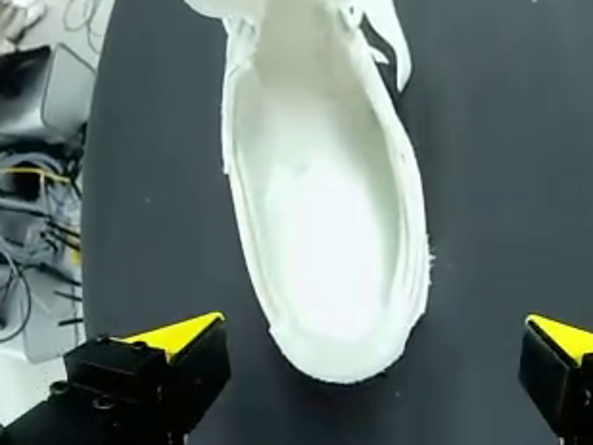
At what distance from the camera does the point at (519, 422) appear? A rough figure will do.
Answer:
Looks like 22 cm.
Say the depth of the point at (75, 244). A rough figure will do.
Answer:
Roughly 95 cm from the viewpoint.
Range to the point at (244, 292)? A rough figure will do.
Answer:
It's roughly 25 cm from the lens.
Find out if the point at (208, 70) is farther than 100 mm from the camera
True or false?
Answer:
True
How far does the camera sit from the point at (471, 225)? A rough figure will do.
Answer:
It's 24 cm away.
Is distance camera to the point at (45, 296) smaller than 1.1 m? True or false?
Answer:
True
